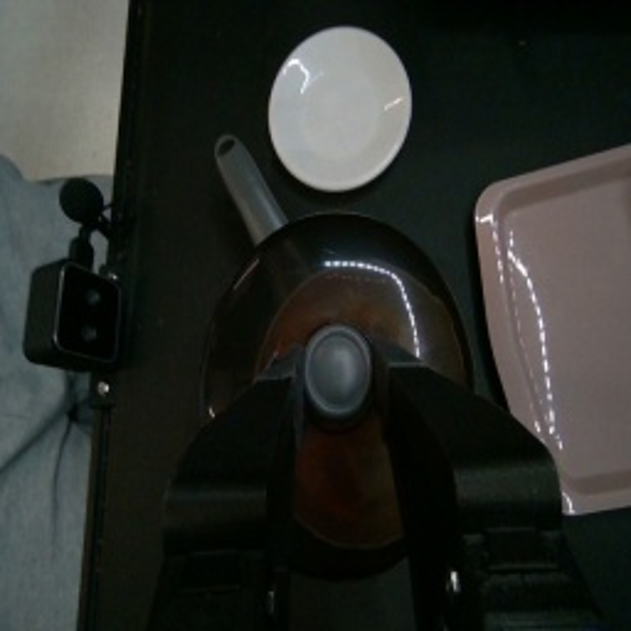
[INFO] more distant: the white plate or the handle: the white plate
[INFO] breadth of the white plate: 0.10 m
